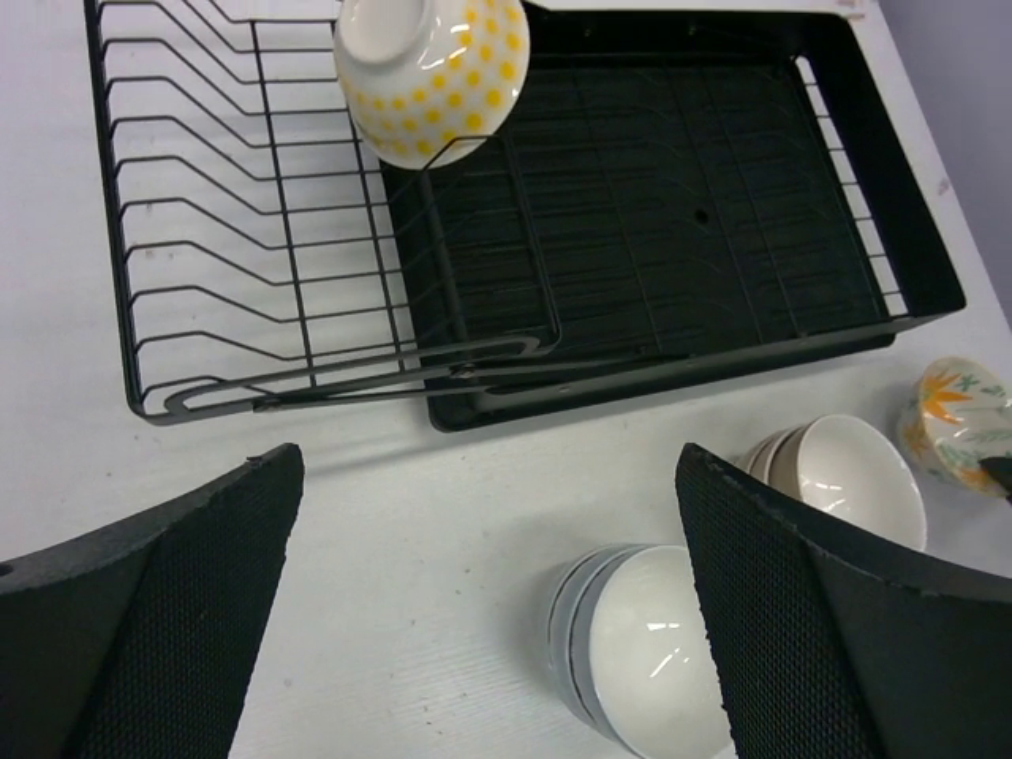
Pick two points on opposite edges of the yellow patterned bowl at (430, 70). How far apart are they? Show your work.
Actual size ≈ 9.8 cm
Edge pixels: (342, 84), (522, 84)
Size in the image = 522 - 342 = 180 px
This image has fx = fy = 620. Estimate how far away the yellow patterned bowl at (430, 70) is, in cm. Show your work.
Distance from the camera = focal length * actual size / size in the image = 620 * 9.8 / 180 = 33.8 cm
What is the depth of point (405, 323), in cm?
47.4
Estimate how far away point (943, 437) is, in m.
0.539
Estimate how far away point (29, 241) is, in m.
0.421
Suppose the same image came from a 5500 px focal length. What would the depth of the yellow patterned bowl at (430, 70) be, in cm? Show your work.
Distance from the camera = focal length * actual size / size in the image = 5500 * 9.8 / 180 = 299.4 cm
